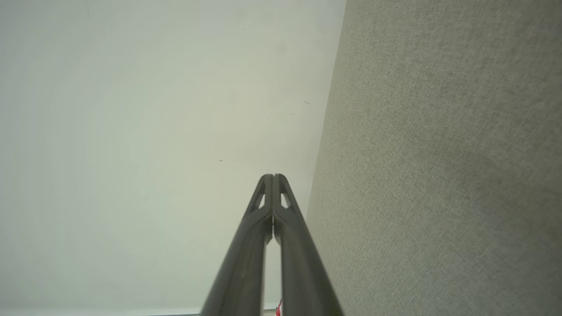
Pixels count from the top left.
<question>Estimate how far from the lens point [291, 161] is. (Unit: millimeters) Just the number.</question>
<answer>658</answer>
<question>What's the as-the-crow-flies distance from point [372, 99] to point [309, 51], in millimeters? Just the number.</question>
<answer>341</answer>
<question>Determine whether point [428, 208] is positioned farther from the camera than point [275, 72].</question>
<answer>No.</answer>
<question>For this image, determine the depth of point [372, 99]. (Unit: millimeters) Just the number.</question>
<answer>220</answer>
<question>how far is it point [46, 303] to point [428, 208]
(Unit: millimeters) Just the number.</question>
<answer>1245</answer>
